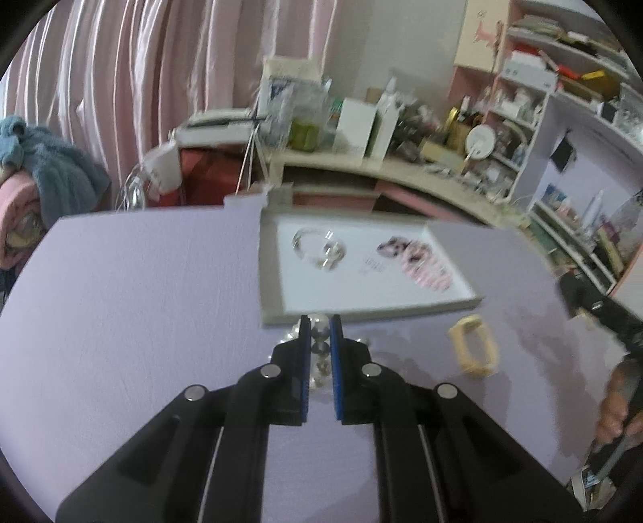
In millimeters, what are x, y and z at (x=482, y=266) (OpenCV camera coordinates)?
(310, 6, 401)

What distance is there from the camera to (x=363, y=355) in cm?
8.5

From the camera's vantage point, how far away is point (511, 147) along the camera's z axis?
0.733 m

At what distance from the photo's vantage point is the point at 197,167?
23.64 inches

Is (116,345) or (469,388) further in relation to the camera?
(469,388)

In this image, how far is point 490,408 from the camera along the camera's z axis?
0.192m

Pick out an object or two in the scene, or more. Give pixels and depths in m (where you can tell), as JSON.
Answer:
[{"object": "white pearl bracelet", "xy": [319, 333]}, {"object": "yellow strap", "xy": [469, 321], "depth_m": 0.241}, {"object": "tray", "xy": [268, 282], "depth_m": 0.278}]

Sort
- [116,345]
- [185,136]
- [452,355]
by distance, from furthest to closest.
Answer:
1. [185,136]
2. [452,355]
3. [116,345]

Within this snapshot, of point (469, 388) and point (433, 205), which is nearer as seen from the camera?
point (469, 388)

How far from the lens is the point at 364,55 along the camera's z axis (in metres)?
0.766

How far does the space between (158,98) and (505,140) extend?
142.9cm

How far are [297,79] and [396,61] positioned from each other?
1.811 ft

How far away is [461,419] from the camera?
0.048m

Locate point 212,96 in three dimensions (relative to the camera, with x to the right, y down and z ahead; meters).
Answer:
(-0.396, -0.609, 0.689)

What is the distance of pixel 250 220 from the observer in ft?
1.203

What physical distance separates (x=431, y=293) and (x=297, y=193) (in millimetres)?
526

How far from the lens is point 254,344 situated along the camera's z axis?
8.68 inches

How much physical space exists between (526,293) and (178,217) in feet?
2.157
